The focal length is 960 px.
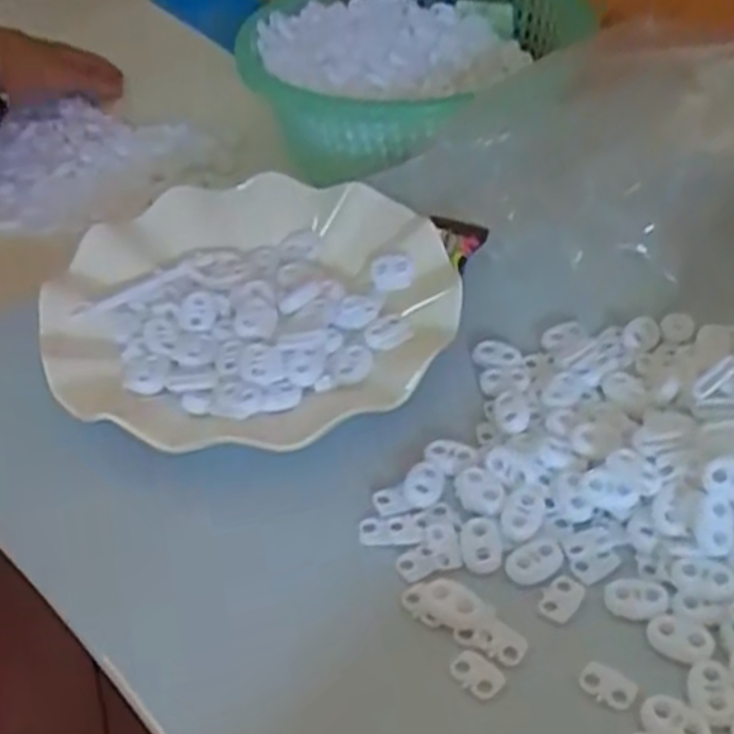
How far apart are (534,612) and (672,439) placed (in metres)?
0.09

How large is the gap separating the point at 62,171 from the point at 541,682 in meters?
0.55

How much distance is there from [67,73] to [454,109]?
452mm

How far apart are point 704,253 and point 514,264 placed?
0.293 ft

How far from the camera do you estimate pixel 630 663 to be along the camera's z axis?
0.32 meters

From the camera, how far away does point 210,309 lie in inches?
17.13

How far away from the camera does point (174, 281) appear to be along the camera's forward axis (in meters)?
0.46

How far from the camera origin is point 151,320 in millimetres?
439

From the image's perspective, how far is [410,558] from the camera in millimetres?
352

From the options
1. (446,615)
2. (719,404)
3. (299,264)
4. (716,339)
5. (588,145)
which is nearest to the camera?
(446,615)

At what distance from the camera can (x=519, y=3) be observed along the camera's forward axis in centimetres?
70.3

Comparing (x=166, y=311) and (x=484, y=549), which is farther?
(x=166, y=311)

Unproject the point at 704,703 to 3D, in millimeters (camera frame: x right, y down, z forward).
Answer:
(108, 108, 301)

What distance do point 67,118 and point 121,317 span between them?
40.6 centimetres

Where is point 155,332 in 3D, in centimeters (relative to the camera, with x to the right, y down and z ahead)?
(-9.4, -1.5, 43.3)

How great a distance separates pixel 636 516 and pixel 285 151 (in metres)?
0.41

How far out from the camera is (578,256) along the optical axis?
473mm

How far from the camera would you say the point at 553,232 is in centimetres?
48.6

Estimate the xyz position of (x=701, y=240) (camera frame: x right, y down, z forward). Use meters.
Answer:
(0.159, -0.060, 0.456)

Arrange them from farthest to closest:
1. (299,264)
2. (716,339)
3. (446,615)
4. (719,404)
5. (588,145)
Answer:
(588,145) → (299,264) → (716,339) → (719,404) → (446,615)

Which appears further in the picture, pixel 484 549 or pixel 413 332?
pixel 413 332

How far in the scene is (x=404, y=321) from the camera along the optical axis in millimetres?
432
